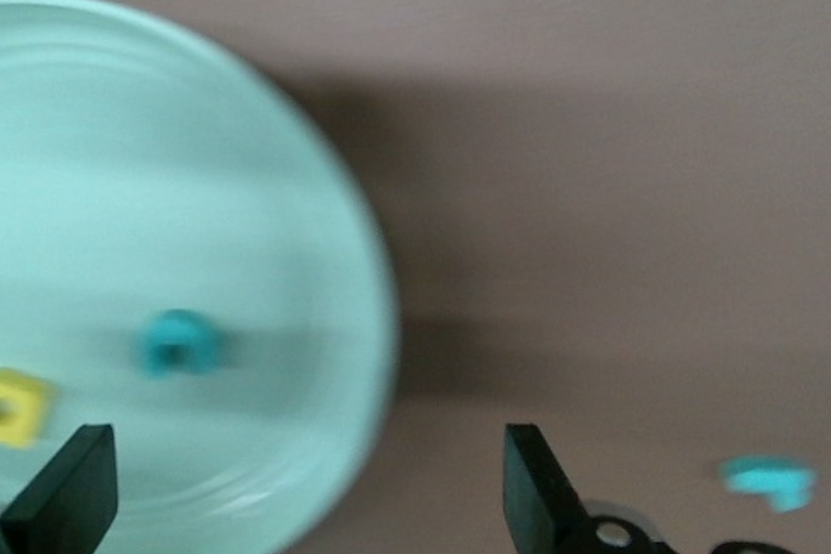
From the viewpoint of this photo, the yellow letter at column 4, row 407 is 22.2 cm away.
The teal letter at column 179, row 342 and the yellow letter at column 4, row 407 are 6.7 cm apart.
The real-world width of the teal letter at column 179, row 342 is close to 2.6 cm.
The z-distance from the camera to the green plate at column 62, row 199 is 20.5 cm.
